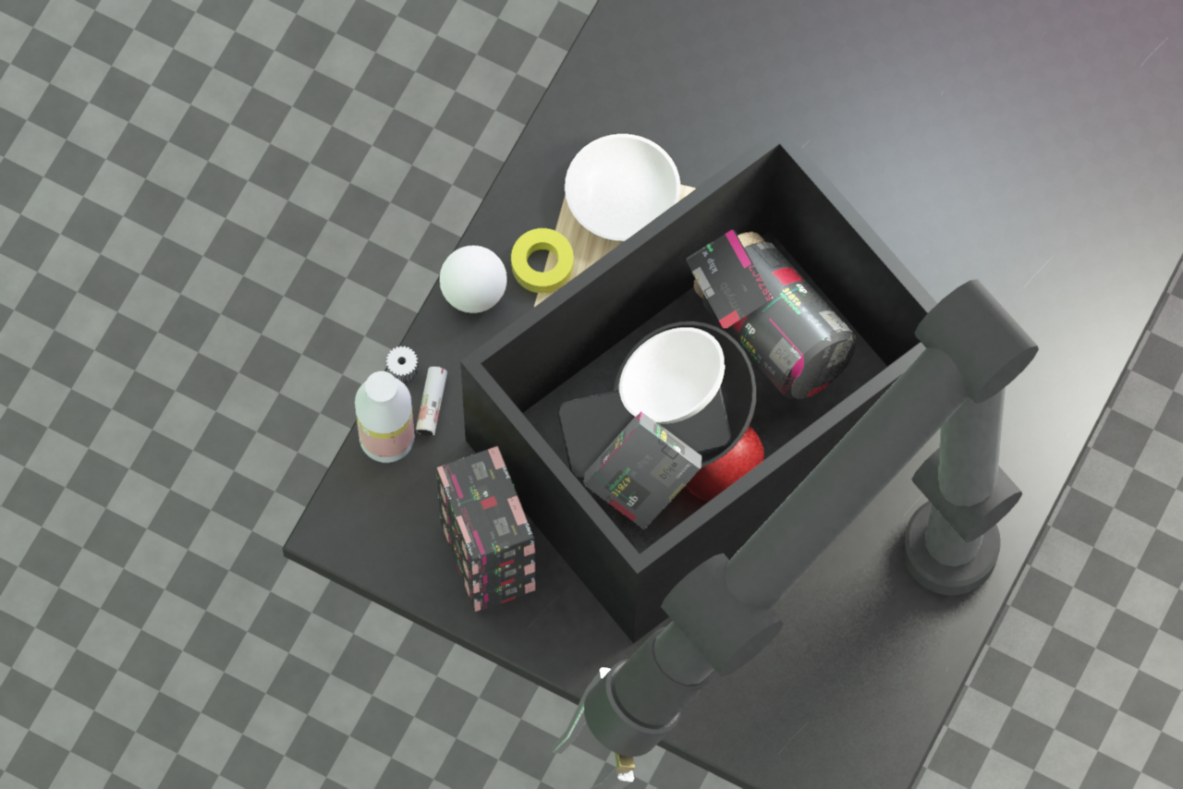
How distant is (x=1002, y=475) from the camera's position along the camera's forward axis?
404.3 centimetres

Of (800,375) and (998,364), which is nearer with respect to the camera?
(998,364)

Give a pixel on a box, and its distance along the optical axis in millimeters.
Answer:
(642,470), 4080 millimeters

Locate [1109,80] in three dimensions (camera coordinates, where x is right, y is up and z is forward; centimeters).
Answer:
(51.4, 31.2, 441.1)

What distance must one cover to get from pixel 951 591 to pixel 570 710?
37.43 inches

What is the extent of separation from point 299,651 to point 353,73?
28.60 inches

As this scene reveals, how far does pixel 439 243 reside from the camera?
17.282 ft

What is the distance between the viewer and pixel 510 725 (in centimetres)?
506.6

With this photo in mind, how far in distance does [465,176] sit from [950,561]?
1.281 meters

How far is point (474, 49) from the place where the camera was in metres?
5.353

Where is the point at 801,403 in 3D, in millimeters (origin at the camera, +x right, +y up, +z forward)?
(203, -8, 4289)

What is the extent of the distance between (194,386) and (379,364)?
218 millimetres

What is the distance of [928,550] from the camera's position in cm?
420.4

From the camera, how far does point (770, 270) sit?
163.82 inches

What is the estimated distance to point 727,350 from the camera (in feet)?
13.697

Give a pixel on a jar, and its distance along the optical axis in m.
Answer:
(790, 327), 4.129 m

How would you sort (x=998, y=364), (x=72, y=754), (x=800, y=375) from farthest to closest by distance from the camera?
(x=72, y=754)
(x=800, y=375)
(x=998, y=364)

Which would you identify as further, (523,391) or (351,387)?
(351,387)

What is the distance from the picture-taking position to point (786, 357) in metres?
4.126
